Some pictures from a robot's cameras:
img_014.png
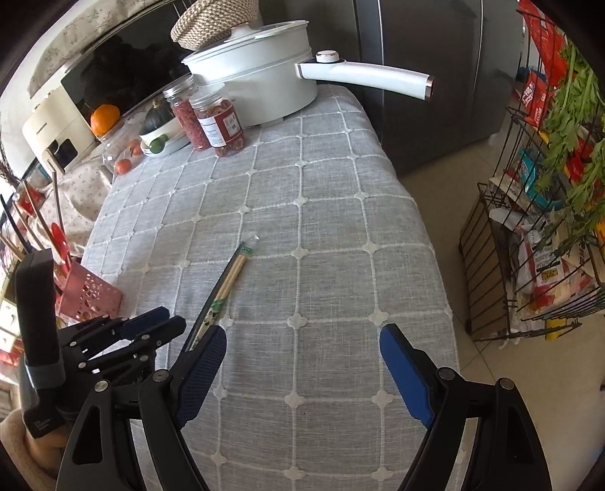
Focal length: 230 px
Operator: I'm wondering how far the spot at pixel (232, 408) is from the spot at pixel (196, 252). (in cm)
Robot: Somewhere around 18.2 centimetres.
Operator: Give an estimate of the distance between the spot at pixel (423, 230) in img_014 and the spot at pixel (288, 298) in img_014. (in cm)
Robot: Estimated: 15.7 centimetres.
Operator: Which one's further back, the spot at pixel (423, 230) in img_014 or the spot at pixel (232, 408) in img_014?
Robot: I'd go with the spot at pixel (423, 230) in img_014.
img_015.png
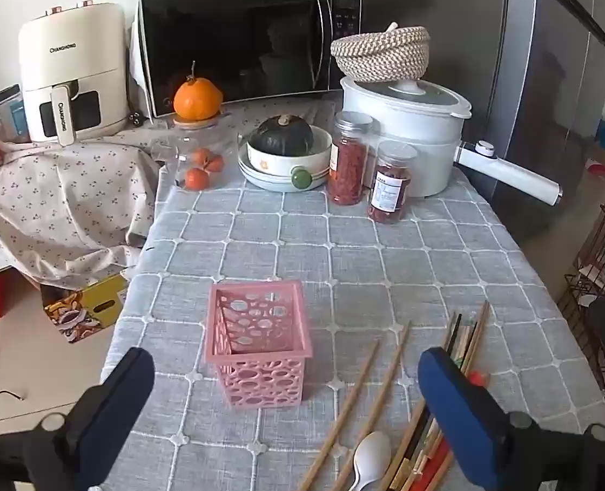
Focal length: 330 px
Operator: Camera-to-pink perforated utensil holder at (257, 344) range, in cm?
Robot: Roughly 31.8 centimetres.
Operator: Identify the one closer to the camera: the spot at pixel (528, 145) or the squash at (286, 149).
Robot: That would be the squash at (286, 149).
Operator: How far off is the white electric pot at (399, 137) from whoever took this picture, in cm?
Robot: Around 47.6 centimetres.
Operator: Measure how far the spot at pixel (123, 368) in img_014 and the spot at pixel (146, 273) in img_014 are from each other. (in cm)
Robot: approx 19.3 centimetres
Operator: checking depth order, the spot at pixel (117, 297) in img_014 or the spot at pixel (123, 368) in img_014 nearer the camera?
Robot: That's the spot at pixel (123, 368) in img_014.
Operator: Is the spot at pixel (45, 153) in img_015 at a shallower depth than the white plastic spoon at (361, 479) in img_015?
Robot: No.
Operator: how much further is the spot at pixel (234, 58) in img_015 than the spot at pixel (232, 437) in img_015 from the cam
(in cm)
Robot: I'd say 29.1 centimetres.
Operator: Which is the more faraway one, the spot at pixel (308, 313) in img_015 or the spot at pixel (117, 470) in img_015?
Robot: My answer is the spot at pixel (308, 313) in img_015.
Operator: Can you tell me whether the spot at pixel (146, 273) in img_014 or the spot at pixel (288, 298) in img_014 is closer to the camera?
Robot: The spot at pixel (288, 298) in img_014, it seems.
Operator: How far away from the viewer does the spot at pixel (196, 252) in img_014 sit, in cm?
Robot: Looks like 26.1 centimetres.
